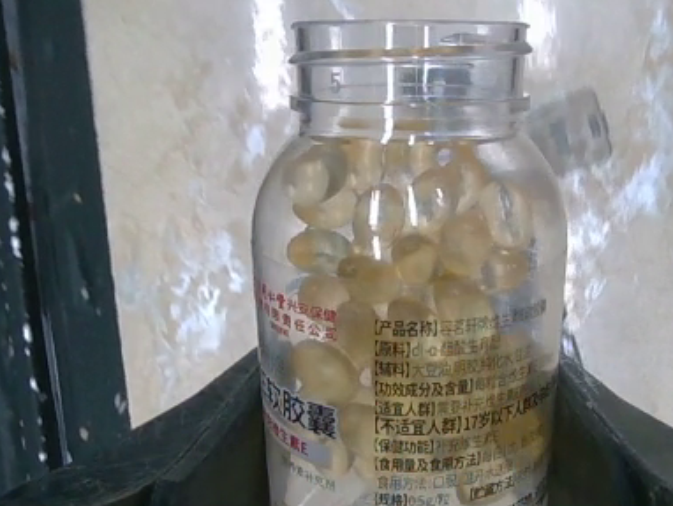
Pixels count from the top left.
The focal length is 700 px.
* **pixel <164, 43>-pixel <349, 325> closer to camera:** pixel <349, 325>
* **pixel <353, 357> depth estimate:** 9.5 cm
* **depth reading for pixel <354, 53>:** 8.9 cm
